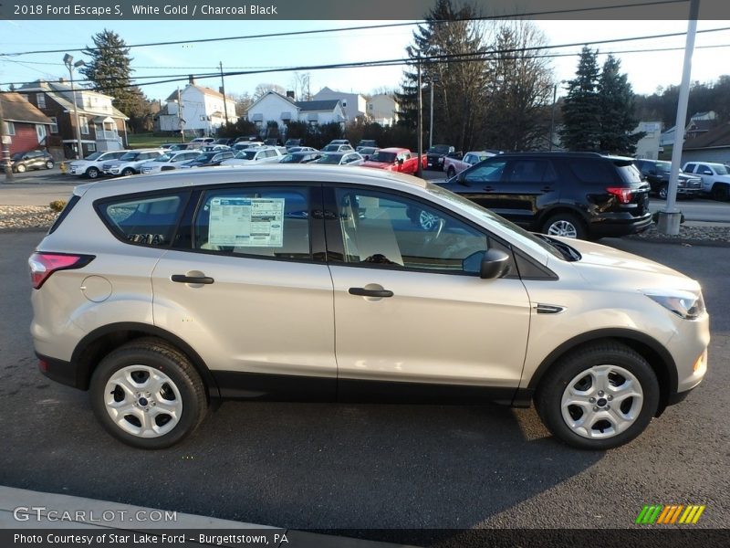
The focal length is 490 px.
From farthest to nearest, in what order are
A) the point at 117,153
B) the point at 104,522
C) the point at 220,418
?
the point at 117,153 > the point at 220,418 > the point at 104,522

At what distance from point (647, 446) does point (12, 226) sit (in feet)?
45.5

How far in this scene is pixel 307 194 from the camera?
3090 millimetres

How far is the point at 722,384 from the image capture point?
4.01 meters

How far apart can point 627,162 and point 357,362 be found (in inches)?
304

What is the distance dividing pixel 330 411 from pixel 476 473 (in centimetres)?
117

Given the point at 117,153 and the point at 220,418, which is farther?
the point at 117,153

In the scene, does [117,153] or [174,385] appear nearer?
[174,385]

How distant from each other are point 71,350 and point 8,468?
768 millimetres

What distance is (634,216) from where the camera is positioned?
8.63 metres

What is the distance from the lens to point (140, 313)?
9.78 feet

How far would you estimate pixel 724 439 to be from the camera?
3.23 meters

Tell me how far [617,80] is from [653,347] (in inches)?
1788

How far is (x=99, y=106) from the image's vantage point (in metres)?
65.1

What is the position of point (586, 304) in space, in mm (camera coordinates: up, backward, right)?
(-180, -2904, 1302)

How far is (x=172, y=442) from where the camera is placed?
3.13 m

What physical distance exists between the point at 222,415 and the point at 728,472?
326cm

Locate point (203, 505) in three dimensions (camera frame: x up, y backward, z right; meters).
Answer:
(-1.25, -2.67, -0.88)

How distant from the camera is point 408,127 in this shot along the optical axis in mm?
57188

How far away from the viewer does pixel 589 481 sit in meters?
2.84

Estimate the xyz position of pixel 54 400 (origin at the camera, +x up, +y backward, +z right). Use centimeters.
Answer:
(-98, -382, -241)

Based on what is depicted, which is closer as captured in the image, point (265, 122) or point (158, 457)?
point (158, 457)

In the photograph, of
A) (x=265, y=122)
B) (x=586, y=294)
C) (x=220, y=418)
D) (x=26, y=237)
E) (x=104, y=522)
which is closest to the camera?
(x=104, y=522)
